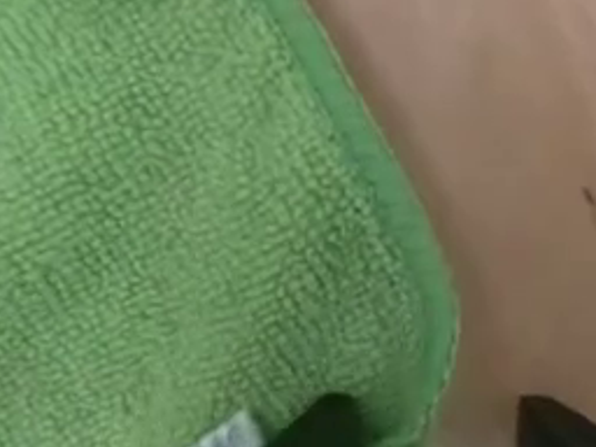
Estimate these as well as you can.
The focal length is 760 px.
3D distance between the point at (84, 103) and the point at (182, 373) = 4.4 centimetres
the point at (578, 173) depth (from camera) = 10.5 centimetres
range to the point at (422, 50) = 10.9 centimetres
distance the point at (273, 243) to the point at (422, 50) = 3.5 centimetres
estimated depth of the point at (64, 10) = 11.8 centimetres
